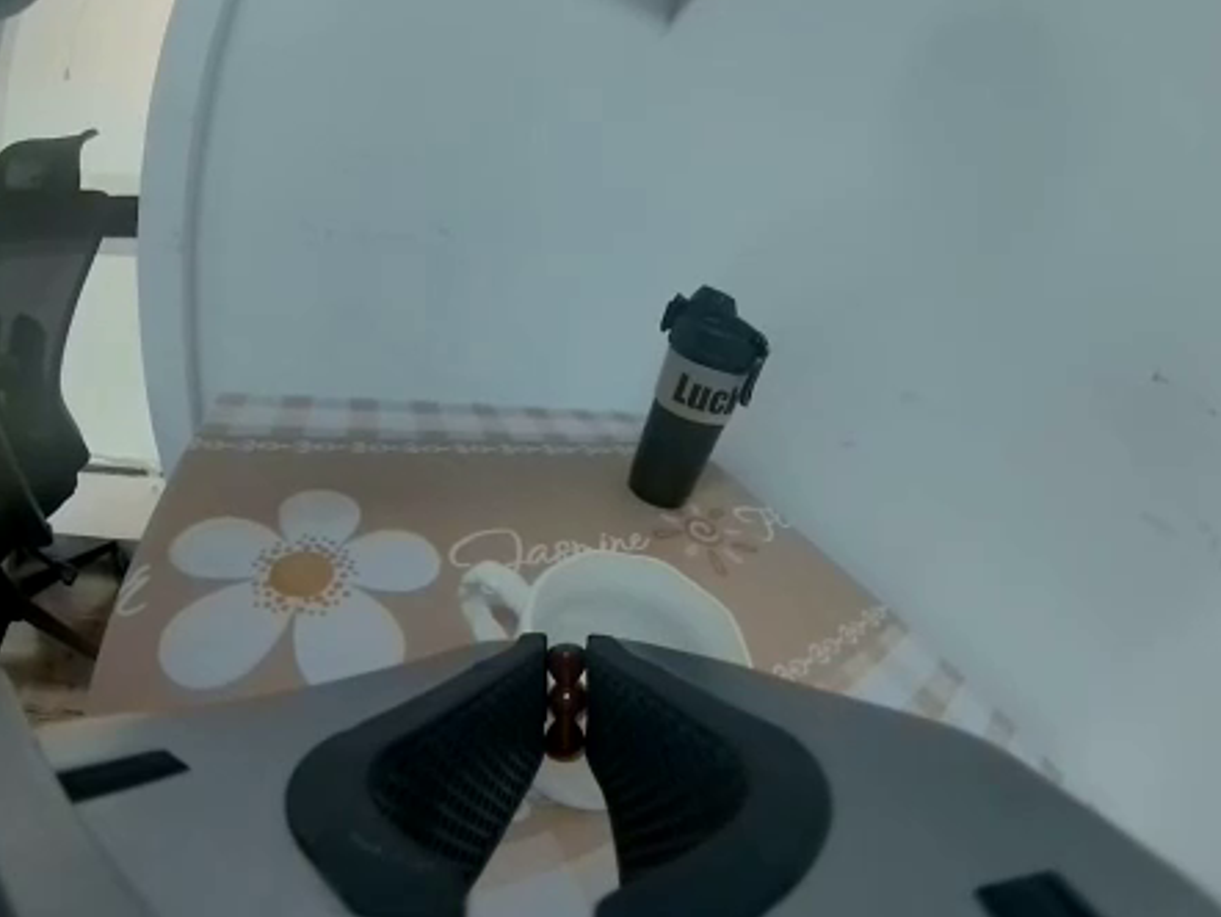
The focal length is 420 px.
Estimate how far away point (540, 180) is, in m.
0.840
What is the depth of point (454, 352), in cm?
95.8
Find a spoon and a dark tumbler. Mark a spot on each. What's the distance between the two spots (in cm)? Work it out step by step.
Spoon: pixel (564, 700), depth ≈ 9.9 cm
Dark tumbler: pixel (700, 396), depth ≈ 34.3 cm
Offset in the image plane ≈ 15.4 cm
Depth offset = 34.3 - 9.9 = 24.4 cm
Total distance = √(offset in the image plane² + depth offset²) = √(15.4² + 24.4²) = 28.9 cm
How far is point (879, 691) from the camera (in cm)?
23.7
